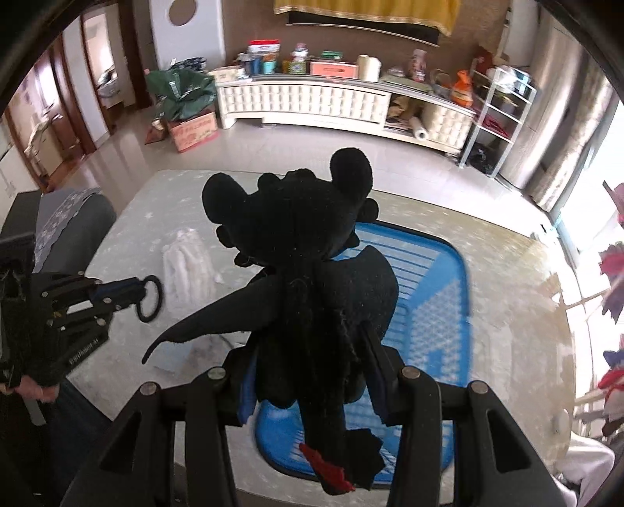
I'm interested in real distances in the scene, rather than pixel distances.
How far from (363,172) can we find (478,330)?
37.3 centimetres

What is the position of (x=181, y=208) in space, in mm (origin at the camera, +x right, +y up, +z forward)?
(-284, 132, 451)

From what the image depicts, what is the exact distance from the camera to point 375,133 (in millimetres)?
1345

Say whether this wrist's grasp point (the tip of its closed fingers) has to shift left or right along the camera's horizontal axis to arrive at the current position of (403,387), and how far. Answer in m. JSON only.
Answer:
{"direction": "right", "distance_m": 0.029}

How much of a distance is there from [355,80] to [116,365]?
5.170 ft

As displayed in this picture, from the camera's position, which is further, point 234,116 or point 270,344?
point 234,116

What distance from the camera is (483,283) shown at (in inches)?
15.06

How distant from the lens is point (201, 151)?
51.60 inches

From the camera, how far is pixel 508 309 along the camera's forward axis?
0.352 m

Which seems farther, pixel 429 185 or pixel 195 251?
pixel 429 185

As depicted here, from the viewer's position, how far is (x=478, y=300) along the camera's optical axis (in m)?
0.364

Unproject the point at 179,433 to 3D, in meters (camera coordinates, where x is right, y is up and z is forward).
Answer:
(-0.181, -0.223, 0.233)

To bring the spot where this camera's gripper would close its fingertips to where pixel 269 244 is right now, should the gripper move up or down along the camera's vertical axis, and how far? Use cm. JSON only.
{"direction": "up", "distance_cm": 4.9}

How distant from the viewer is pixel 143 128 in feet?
5.732

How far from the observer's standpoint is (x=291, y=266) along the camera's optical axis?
111mm

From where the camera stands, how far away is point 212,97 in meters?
1.165

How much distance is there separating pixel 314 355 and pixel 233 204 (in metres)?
0.087

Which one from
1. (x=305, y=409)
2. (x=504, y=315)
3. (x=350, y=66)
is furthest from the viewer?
(x=350, y=66)

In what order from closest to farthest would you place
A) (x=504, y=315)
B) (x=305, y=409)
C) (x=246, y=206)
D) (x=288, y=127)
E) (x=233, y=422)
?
(x=233, y=422), (x=305, y=409), (x=246, y=206), (x=504, y=315), (x=288, y=127)

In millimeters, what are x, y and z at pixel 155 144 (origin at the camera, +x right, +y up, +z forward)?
(-1298, 1032, 1474)

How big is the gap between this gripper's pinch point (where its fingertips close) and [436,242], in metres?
0.199

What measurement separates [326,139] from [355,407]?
1.478 m

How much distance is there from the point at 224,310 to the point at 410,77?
161.4 centimetres

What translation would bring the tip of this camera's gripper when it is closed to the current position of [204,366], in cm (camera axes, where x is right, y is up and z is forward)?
(-15.0, -9.8, 16.0)

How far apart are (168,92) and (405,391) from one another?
1868 millimetres

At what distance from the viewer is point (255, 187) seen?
47.4cm

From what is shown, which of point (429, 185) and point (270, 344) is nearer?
point (270, 344)
